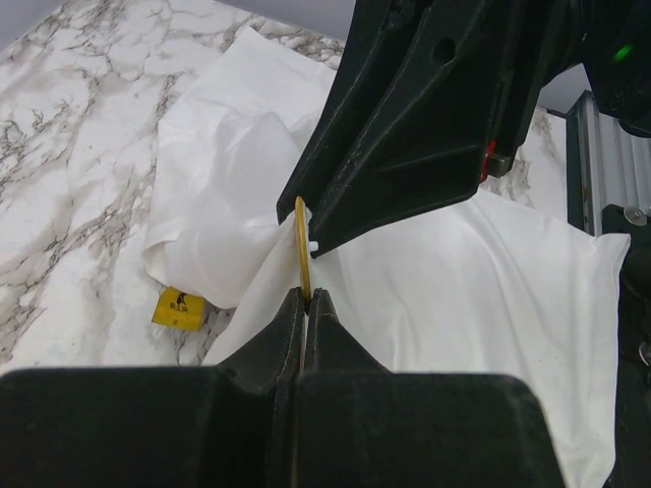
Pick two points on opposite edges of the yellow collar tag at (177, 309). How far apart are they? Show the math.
Actual size ≈ 3.7 cm
Edge pixels: (158, 303), (202, 318)
Size in pixels = √((202 − 158)² + (318 − 303)²) = 46 px
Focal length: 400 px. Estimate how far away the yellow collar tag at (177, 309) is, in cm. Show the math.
Depth = focal length × actual size ÷ size in pixels = 400 × 3.7 ÷ 46 = 32.2 cm
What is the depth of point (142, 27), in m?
0.526
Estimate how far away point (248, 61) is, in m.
0.526
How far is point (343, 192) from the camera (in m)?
0.143
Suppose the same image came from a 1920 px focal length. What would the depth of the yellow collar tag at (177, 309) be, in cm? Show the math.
Depth = focal length × actual size ÷ size in pixels = 1920 × 3.7 ÷ 46 = 154.4 cm
